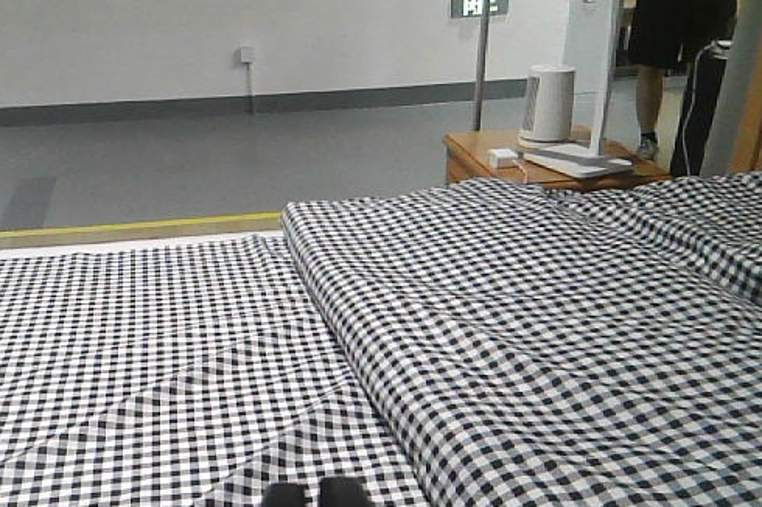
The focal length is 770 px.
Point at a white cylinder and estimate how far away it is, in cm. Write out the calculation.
Location: (549, 81)
Edge pixels: (544, 141), (553, 64)
Size in pixels = sqrt((553 - 544)^2 + (141 - 64)^2) = 78 px
Physical size: about 18.4 cm
Depth = focal length * physical size / size in pixels = 770 * 18.4 / 78 = 181.6 cm
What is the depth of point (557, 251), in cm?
114.0
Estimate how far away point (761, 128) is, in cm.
160.3
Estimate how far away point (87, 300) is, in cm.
123.7
